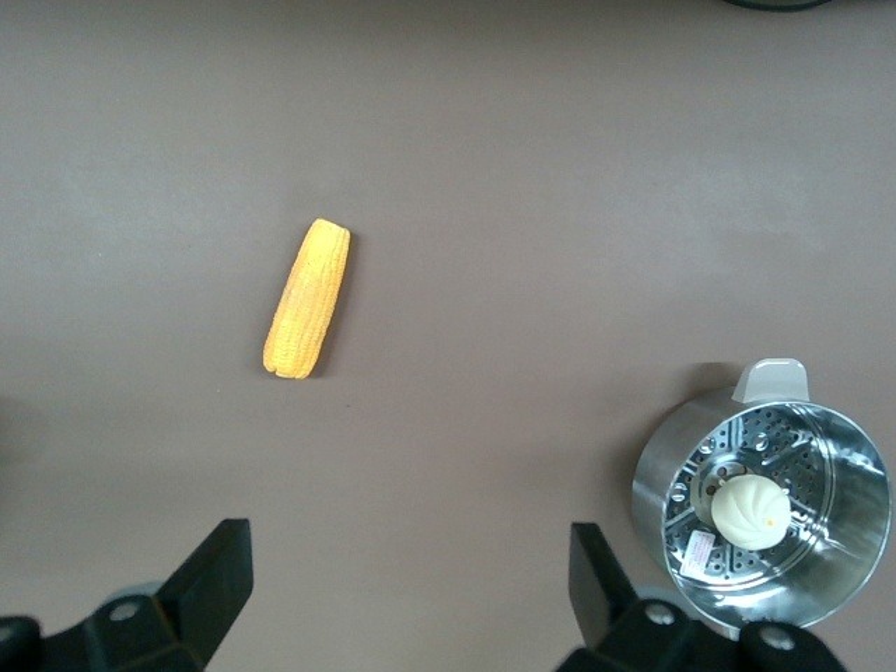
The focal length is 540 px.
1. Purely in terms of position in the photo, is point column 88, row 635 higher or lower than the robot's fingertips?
Lower.
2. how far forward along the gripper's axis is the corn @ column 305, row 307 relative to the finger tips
35.0 cm.
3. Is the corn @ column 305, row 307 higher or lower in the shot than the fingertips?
Higher.
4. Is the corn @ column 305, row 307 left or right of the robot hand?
Left.
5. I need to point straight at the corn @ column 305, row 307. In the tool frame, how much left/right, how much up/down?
12.2 cm to the left and 4.9 cm up.
